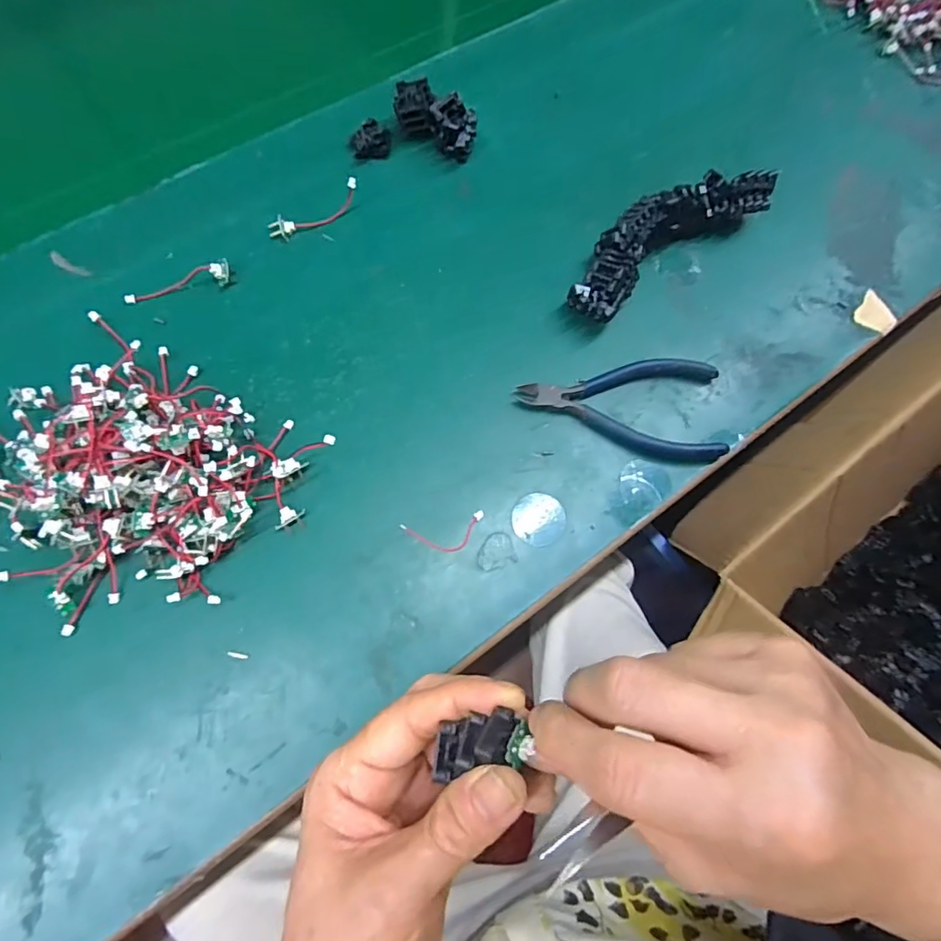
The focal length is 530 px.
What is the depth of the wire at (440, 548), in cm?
28.1
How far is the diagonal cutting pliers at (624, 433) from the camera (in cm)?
31.1
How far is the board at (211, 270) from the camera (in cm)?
31.7
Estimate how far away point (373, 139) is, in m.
0.342
